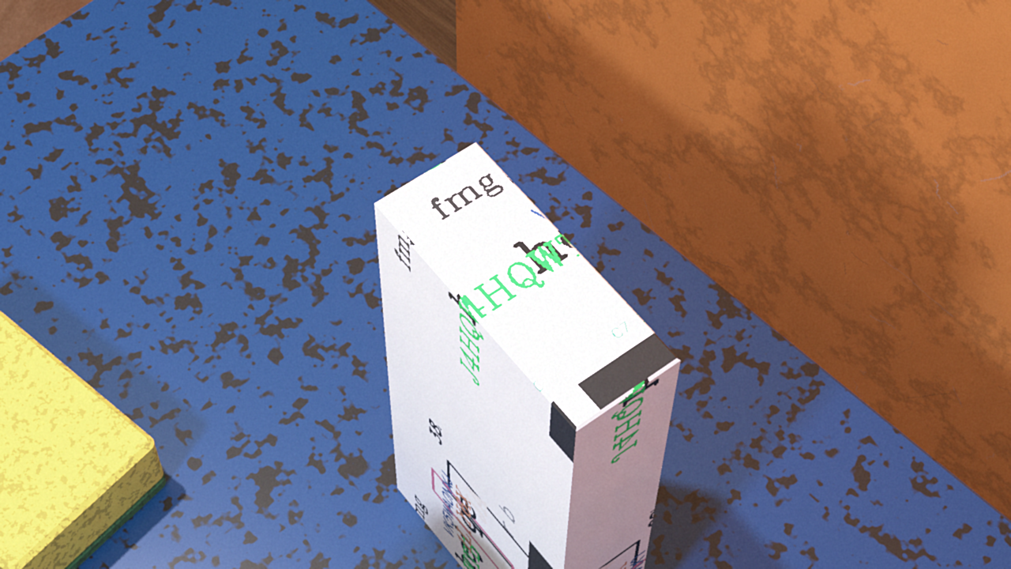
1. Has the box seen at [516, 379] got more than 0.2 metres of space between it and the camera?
yes
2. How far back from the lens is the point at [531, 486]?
0.566 metres
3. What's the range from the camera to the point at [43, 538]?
0.653 metres
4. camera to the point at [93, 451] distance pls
0.672 metres
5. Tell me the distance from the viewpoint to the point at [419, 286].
0.554 metres
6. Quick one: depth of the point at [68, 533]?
0.662 metres
